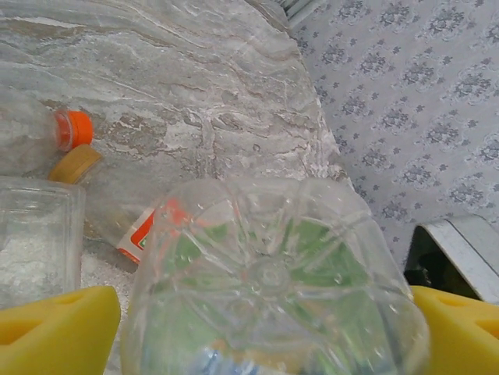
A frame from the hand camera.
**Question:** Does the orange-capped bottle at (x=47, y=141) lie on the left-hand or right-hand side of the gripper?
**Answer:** Left.

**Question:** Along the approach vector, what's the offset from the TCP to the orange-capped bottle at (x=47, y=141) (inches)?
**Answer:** About 5.6 in.

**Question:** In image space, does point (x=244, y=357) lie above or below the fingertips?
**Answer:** Below.

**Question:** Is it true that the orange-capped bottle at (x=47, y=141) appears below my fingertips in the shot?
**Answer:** No.

